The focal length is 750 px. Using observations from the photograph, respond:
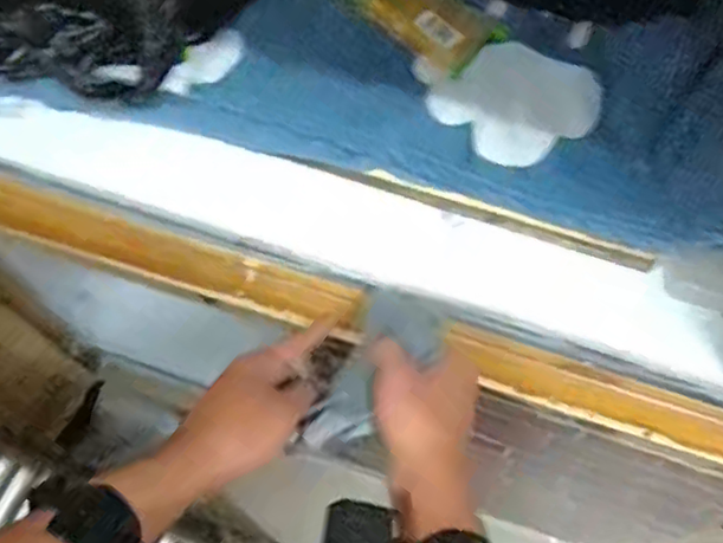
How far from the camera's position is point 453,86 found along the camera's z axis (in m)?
0.55

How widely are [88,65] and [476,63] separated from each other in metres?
0.29

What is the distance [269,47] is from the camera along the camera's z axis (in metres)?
0.58

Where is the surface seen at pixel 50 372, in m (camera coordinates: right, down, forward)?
(-0.451, 0.145, 1.117)

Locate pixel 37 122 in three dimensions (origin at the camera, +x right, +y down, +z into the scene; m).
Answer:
(-0.410, -0.190, 0.965)

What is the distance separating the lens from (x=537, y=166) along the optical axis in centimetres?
54.2

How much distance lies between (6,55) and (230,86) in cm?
16.0

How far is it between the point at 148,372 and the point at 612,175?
902 millimetres

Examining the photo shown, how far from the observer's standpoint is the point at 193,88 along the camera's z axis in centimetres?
56.8

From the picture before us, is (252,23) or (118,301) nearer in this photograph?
(252,23)

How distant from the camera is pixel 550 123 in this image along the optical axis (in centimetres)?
53.5

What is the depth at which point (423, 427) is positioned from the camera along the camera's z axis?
45.7 centimetres

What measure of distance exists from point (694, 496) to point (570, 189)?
0.34 metres

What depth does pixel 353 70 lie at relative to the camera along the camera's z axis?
22.52 inches

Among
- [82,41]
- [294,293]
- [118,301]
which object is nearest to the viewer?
[82,41]

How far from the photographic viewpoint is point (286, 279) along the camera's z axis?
604 mm

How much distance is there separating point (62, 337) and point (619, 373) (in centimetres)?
84.7

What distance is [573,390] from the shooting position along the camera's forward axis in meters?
0.55

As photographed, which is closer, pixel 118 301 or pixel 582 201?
pixel 582 201

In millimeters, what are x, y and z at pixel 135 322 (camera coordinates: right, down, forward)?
(-381, 85, 1288)

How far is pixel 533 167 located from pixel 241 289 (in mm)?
252

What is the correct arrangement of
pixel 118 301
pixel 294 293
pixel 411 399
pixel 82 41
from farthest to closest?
pixel 118 301
pixel 294 293
pixel 82 41
pixel 411 399
